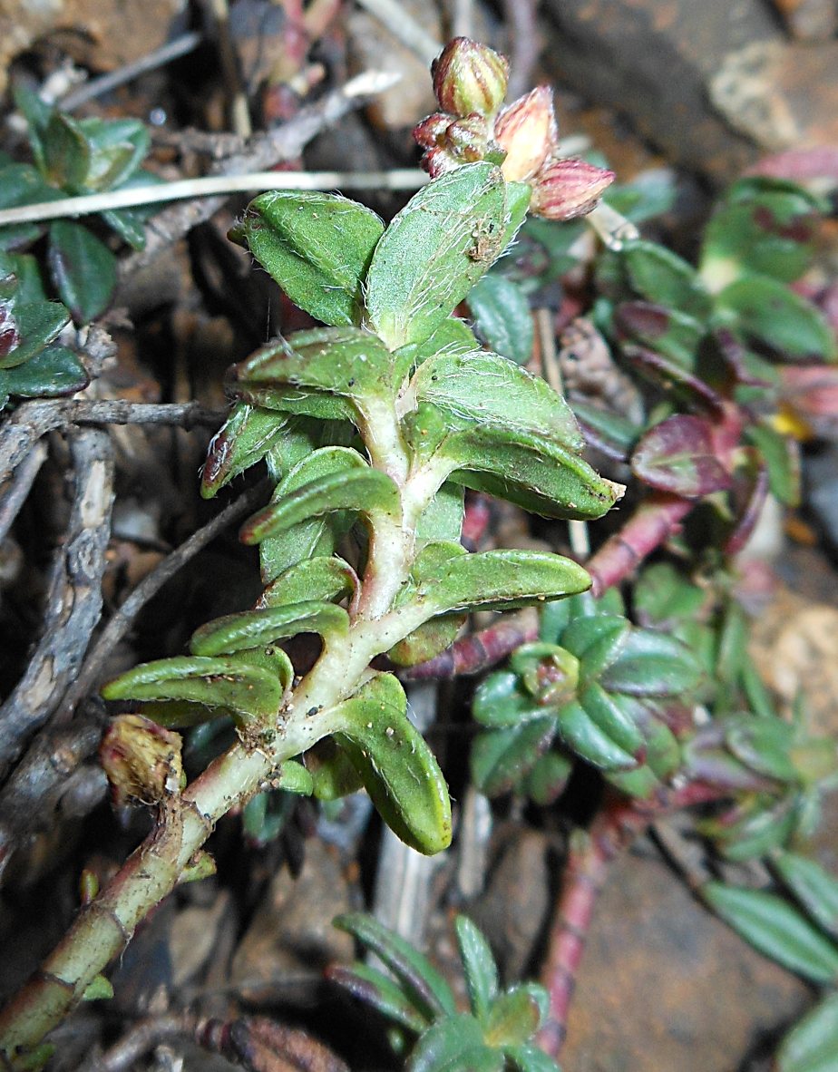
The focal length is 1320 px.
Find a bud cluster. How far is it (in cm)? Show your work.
Pixel: (503, 131)
Endpoints: (431, 70), (594, 207)
Apparent span = sqrt((594 - 431)^2 + (207 - 70)^2) = 213 px
Actual span: about 1.2 cm
Distance = focal length * actual span / apparent span = 1320 * 1.2 / 213 = 7.4 cm
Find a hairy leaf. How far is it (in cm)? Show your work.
Pixel: (435, 253)
Endpoints: (379, 335), (493, 167)
Apparent span = sqrt((493 - 379)^2 + (335 - 167)^2) = 203 px
Actual span: about 1.1 cm
Distance = focal length * actual span / apparent span = 1320 * 1.1 / 203 = 7.2 cm
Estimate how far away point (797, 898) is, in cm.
11.4
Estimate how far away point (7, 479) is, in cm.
8.3
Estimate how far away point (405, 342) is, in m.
0.071
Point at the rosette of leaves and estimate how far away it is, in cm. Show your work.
Pixel: (373, 490)
Endpoints: (319, 795), (432, 184)
Apparent span = sqrt((432 - 319)^2 + (795 - 184)^2) = 621 px
Actual span: about 3.3 cm
Distance = focal length * actual span / apparent span = 1320 * 3.3 / 621 = 7.0 cm
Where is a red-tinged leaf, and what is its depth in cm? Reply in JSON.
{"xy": [680, 459], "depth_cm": 9.6}
